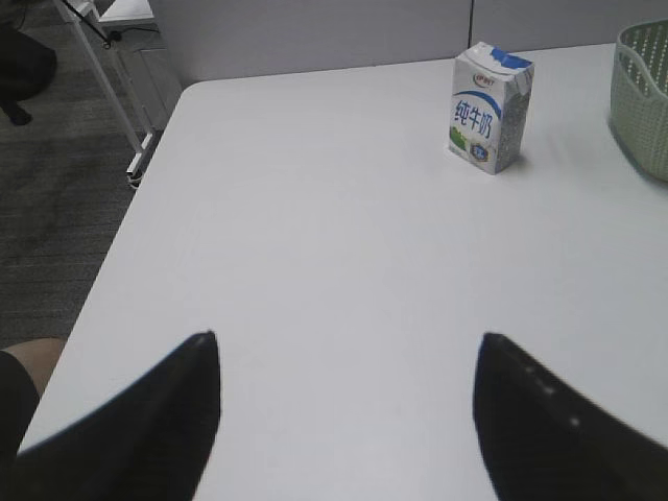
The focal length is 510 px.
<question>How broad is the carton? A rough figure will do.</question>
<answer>About 7 cm.</answer>
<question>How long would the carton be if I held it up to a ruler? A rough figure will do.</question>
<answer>Estimated 11 cm.</answer>
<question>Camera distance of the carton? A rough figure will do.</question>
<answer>The carton sits about 44 cm away.</answer>
